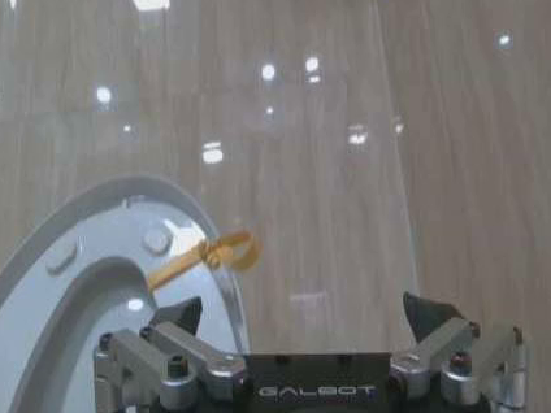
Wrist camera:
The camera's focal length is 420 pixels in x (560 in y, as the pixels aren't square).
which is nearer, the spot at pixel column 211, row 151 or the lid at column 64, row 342 lid at column 64, row 342
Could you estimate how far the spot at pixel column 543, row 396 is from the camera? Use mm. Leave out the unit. 352
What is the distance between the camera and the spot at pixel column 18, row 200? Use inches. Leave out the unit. 31.4
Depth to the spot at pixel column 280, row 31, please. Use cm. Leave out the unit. 87.5
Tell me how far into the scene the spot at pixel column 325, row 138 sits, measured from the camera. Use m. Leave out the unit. 0.820
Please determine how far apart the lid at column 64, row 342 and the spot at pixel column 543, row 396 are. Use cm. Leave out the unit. 54.8
